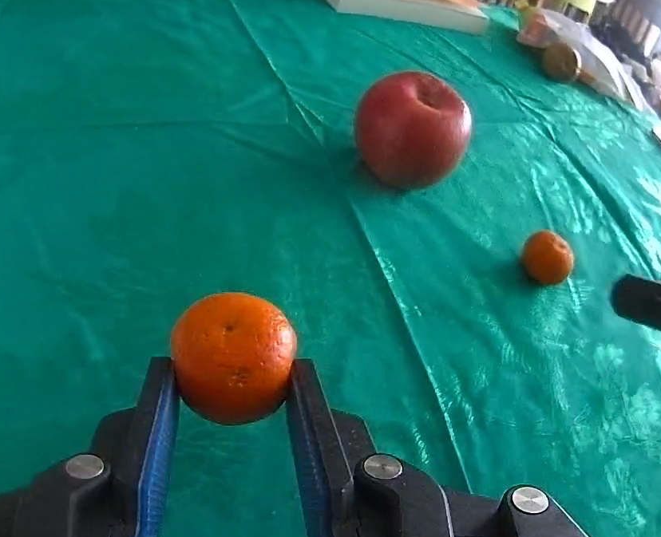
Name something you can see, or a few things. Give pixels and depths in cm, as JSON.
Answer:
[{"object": "red apple", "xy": [413, 128], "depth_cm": 24.8}]

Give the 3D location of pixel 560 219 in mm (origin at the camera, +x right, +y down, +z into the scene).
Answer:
(164, -32, 320)

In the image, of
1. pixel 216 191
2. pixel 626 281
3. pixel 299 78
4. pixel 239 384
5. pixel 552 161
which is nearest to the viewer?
pixel 239 384

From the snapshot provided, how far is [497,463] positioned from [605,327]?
0.422 ft

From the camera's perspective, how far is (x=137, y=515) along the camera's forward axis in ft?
0.217

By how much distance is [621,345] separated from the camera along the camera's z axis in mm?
258

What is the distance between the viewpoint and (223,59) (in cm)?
32.8

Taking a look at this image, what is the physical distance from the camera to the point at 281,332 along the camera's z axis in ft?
0.384

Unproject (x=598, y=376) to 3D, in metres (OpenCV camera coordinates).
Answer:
(0.149, 0.059, 0.238)

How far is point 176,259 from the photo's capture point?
207mm

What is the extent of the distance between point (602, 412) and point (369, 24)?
399 mm

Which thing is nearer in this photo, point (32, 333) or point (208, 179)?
point (32, 333)

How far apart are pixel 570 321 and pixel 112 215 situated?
24.9 centimetres

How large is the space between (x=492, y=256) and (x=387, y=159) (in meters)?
0.081

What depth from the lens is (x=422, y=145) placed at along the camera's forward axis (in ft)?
0.824

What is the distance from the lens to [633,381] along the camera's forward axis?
244 mm

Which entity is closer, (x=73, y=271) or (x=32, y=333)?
(x=32, y=333)

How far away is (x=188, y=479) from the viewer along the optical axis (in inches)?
5.98
